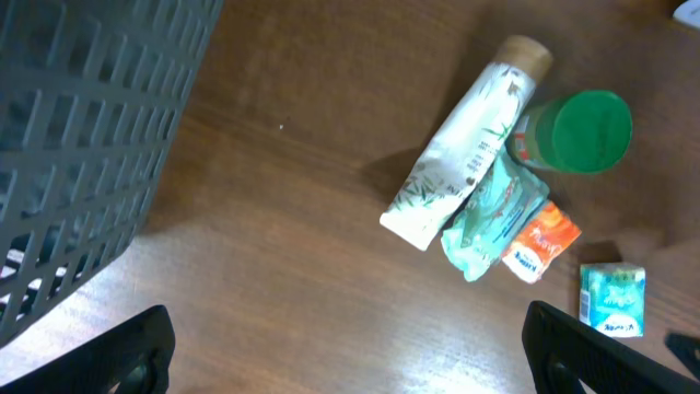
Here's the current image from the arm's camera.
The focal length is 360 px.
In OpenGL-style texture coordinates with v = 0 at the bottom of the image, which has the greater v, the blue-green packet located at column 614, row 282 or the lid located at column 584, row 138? The lid
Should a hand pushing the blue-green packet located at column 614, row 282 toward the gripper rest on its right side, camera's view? Yes
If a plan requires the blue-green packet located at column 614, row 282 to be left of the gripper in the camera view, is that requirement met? No
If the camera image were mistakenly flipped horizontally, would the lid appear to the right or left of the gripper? Left
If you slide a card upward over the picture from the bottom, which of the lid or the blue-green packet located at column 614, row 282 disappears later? The lid
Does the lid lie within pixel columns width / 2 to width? Yes
